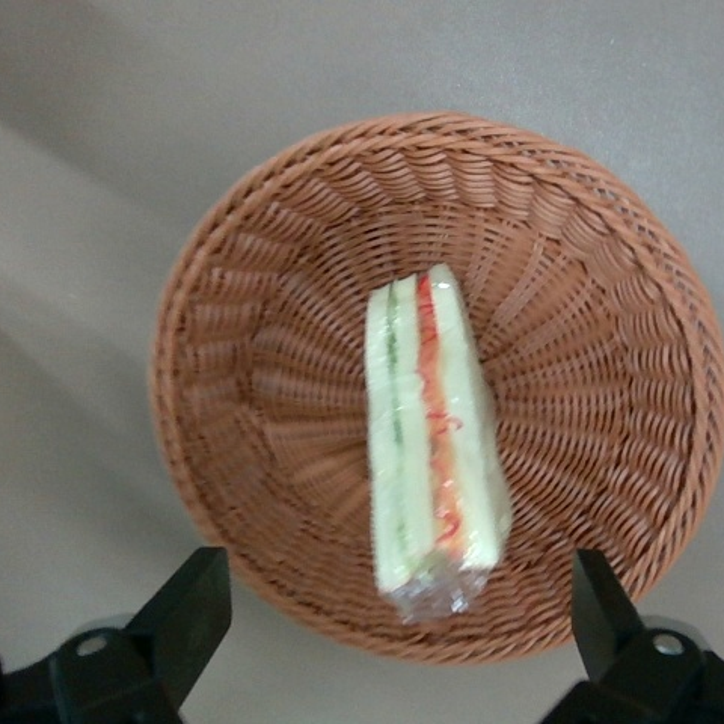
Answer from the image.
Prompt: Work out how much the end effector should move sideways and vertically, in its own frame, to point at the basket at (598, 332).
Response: The gripper should go 3.7 in to the right and 1.8 in up.

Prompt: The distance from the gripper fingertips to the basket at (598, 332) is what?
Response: Something like 7.6 in.

